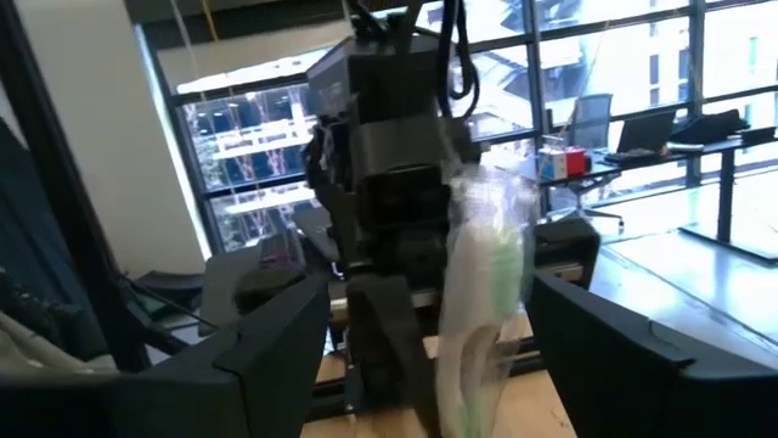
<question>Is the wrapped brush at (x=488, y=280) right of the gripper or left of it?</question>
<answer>right</answer>
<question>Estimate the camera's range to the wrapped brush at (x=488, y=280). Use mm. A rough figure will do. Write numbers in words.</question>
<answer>ninety-nine millimetres</answer>
